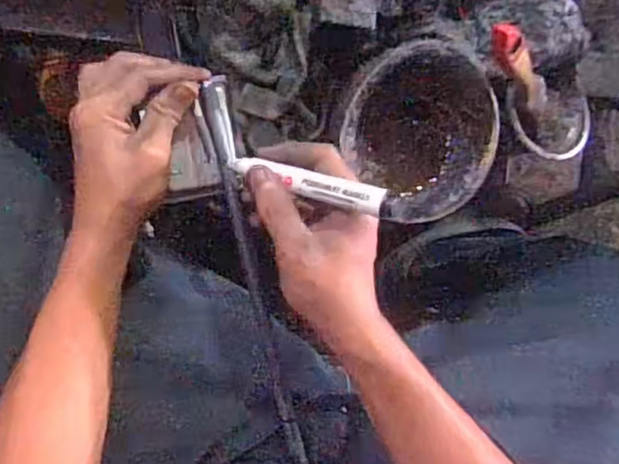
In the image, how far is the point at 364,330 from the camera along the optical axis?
37.2 cm

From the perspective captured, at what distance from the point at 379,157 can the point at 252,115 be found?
4.13 inches

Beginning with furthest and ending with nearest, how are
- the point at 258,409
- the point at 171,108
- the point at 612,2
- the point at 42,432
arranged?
the point at 612,2
the point at 258,409
the point at 171,108
the point at 42,432

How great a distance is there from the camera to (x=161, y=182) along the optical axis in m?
0.380

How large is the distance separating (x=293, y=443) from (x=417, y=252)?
54.8 centimetres

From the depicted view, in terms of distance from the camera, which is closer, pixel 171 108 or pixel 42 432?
pixel 42 432

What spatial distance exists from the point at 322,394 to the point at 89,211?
22.3 cm

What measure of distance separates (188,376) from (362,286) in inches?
6.36

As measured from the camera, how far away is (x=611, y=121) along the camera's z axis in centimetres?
84.7

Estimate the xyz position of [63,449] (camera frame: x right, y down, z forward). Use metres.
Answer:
(-0.155, 0.138, 0.354)

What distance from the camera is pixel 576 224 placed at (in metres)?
0.933

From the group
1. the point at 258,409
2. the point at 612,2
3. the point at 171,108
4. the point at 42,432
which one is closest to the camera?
the point at 42,432

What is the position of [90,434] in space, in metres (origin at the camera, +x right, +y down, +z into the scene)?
(-0.145, 0.134, 0.372)

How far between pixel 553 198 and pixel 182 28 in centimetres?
74.2

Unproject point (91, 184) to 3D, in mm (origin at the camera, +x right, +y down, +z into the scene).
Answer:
(-143, -31, 372)

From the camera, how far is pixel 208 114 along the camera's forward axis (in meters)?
0.404

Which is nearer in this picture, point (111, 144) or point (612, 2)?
point (111, 144)

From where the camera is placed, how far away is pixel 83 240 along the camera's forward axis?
37.0 cm

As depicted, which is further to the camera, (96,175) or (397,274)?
(397,274)

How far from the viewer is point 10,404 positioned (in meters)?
0.343

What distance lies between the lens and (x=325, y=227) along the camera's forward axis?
1.207ft

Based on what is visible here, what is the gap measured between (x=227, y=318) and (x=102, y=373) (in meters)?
0.116

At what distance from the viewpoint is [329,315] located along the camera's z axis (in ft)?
1.209
